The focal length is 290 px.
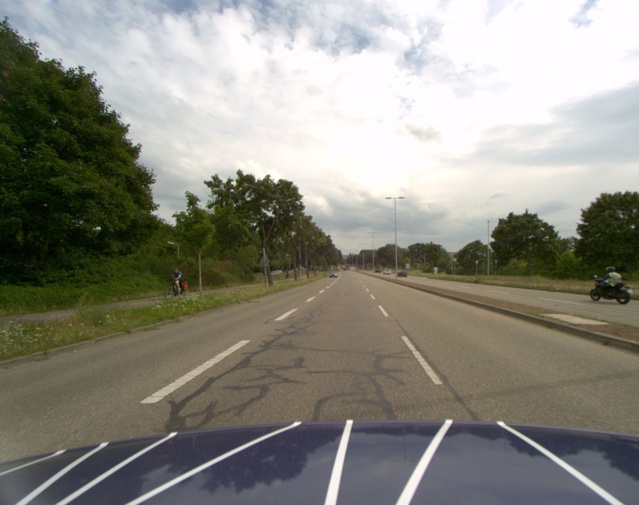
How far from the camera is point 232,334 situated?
8.60 metres

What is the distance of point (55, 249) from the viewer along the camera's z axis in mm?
20016

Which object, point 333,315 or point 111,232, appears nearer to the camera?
point 333,315

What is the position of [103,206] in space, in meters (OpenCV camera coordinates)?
(-10.14, -2.10, 15.45)

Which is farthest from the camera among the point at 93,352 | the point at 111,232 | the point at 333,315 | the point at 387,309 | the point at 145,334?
the point at 111,232

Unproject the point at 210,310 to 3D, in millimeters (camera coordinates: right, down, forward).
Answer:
(-4569, 2547, 13044)

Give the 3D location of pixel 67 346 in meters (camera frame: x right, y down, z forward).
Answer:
(-5.84, 2.24, 7.44)

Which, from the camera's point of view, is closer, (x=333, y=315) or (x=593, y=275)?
(x=333, y=315)

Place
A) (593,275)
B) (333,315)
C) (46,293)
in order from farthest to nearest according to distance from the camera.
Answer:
(593,275), (46,293), (333,315)

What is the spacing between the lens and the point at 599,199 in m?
36.4

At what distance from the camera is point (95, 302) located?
15.7 metres

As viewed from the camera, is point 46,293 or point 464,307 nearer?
point 464,307

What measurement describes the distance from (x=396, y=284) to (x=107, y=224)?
76.8 ft

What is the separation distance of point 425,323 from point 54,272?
17.6 metres

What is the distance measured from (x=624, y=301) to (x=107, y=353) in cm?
1825

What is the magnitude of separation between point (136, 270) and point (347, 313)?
16.2m

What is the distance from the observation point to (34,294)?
45.2 ft

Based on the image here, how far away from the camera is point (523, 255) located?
48.6 metres

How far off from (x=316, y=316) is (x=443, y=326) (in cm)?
469

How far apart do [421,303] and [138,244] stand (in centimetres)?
1765

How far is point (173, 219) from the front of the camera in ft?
48.2

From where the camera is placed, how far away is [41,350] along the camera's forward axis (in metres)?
7.12

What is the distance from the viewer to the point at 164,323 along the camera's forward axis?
10.2 m
